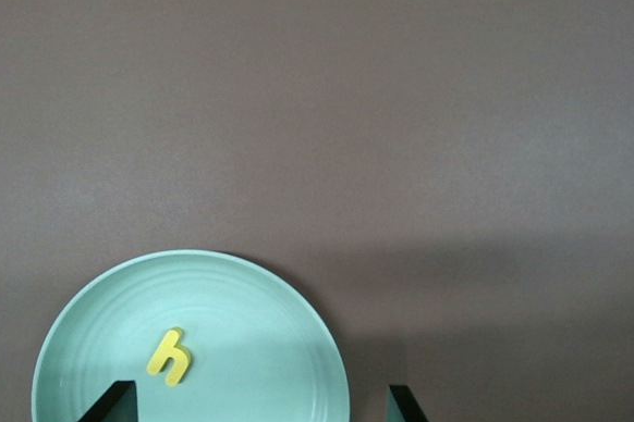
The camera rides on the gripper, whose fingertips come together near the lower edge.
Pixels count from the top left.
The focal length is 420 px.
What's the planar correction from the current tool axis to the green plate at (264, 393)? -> left: 6 millimetres, down: 48 millimetres
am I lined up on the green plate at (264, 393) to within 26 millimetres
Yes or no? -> no
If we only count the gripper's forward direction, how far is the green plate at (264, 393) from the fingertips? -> 117 millimetres
